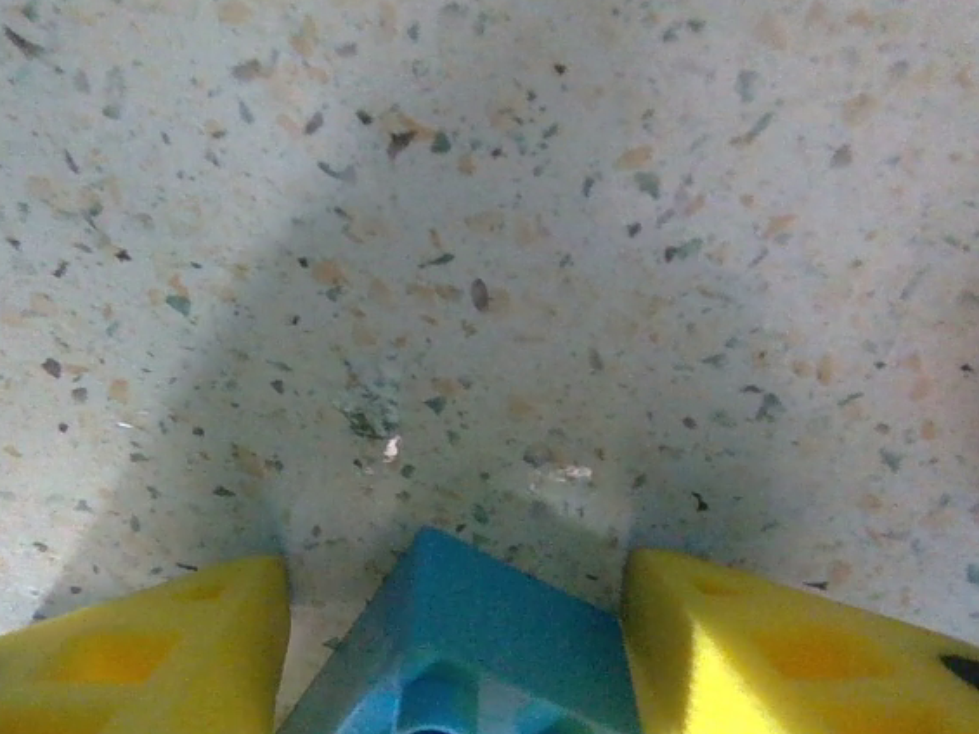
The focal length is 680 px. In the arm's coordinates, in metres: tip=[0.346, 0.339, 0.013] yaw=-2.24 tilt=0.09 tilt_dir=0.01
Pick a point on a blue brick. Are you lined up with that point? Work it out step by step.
Blue brick: pixel (468, 643)
Where the gripper would land: (454, 589)
Gap right in the picture ≈ 0.002 m
Gap up in the picture ≈ 0.005 m (as if seen from straight overhead; perspective puts the point's pixel below the landing spot)
Picture right, in the arm's axes = (cos(yaw), sin(yaw)) = (cos(-2.24), sin(-2.24)) = (-0.620, -0.784)
Picture up, in the arm's axes = (-sin(yaw), cos(yaw)) = (0.784, -0.620)
Move = gap right * picture right + gap up * picture up = 0.002 * (-0.620, -0.784) + 0.005 * (0.784, -0.620) = (0.003, -0.005) m
New position = tip + move = (0.346, 0.339) + (0.003, -0.005) = (0.349, 0.334) m
Length of the move = sqrt(0.003^2 + (-0.005)^2) = 0.006 m
Lined up (within 0.02 m)? 0.006 < 0.02, so yes
